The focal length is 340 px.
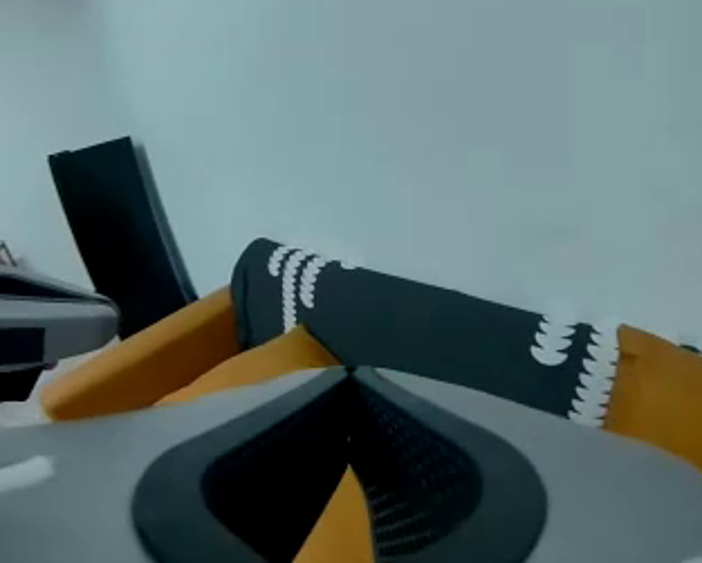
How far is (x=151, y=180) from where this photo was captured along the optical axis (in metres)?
1.445

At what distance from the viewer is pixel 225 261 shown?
3.970 ft

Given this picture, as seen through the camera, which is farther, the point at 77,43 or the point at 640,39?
the point at 77,43

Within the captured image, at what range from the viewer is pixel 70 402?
26.13 inches

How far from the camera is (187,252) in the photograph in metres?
1.505

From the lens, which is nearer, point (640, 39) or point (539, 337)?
point (640, 39)

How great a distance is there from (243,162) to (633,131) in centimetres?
82.7

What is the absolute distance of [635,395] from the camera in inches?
13.68

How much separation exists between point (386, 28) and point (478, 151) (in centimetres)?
23.2

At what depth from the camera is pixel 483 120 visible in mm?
395

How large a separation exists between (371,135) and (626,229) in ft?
1.324

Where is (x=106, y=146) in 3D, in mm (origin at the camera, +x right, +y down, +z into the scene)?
(-1189, -599, 1344)

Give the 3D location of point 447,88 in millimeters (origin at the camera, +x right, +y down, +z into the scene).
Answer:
(134, -261, 405)

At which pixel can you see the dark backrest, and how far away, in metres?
(427,321), 0.561 metres

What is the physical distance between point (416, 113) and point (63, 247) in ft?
8.539

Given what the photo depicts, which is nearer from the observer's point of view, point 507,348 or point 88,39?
point 507,348

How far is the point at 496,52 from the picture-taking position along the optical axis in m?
0.338

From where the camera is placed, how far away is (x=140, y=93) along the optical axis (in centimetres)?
115.2
